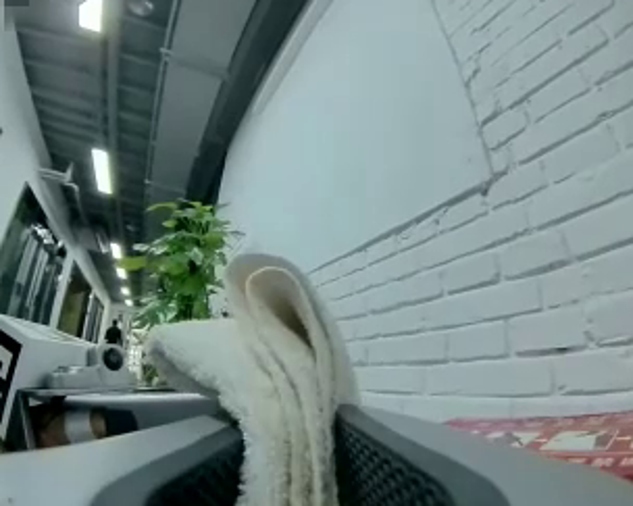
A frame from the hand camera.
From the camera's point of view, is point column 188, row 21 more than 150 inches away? no
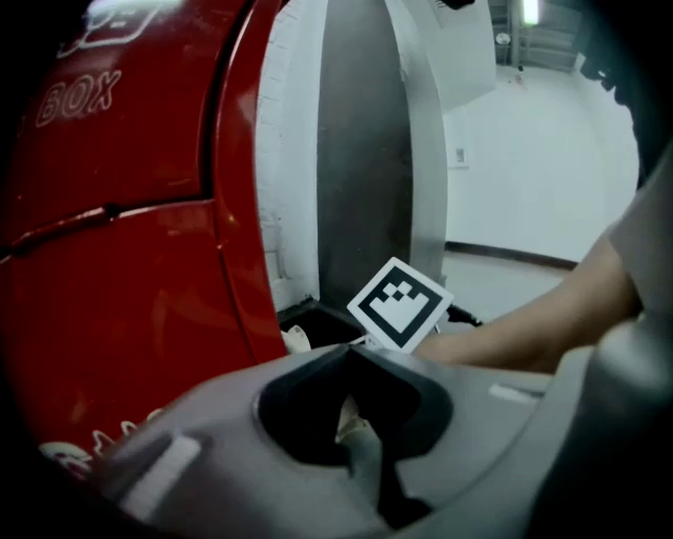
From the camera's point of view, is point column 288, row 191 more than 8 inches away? yes
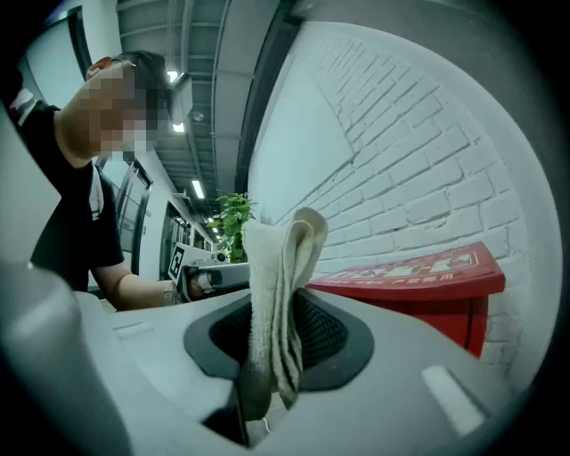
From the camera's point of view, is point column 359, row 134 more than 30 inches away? no
